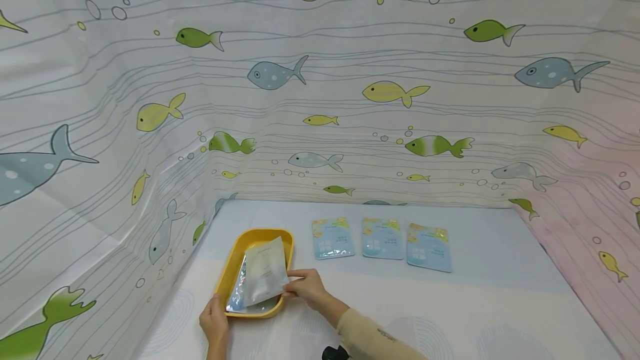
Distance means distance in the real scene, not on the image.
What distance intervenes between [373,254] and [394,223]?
5.49 inches

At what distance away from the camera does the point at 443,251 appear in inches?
26.24

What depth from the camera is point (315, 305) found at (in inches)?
17.83

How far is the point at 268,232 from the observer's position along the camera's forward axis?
659mm

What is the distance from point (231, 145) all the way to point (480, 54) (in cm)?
63.0

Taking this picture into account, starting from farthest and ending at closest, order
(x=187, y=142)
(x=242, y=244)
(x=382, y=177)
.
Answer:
(x=382, y=177) > (x=242, y=244) > (x=187, y=142)

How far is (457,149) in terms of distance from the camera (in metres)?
0.640

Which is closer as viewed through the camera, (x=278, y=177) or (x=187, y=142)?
(x=187, y=142)

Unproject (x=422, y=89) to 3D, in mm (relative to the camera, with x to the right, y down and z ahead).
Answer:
(223, -231, 535)

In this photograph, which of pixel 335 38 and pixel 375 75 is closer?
pixel 335 38

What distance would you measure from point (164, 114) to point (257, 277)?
465 mm

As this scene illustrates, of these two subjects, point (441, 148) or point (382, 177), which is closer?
point (441, 148)

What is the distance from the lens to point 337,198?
0.823 m

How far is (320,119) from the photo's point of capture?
0.608 m

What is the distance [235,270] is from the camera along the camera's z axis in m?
0.609

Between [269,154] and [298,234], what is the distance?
0.289 m

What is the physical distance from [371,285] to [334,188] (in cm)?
33.6

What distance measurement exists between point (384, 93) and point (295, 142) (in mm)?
272

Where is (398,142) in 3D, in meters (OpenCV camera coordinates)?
(0.201, -0.112, 0.637)

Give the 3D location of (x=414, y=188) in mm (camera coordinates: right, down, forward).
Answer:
(287, 29, 751)

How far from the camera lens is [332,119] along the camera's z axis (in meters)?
0.607

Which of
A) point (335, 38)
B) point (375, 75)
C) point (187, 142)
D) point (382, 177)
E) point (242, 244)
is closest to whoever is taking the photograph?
point (335, 38)

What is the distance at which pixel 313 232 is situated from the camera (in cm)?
73.0
